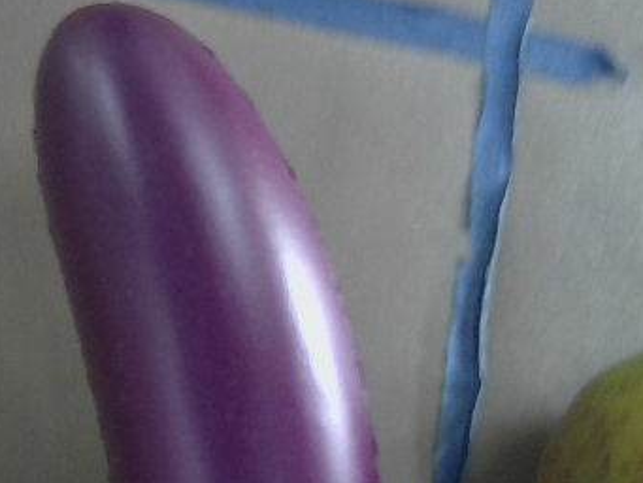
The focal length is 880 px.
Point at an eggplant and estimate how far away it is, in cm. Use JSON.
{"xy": [206, 300], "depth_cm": 11.5}
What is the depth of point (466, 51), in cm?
19.2
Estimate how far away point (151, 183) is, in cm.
11.9
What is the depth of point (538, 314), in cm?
19.1
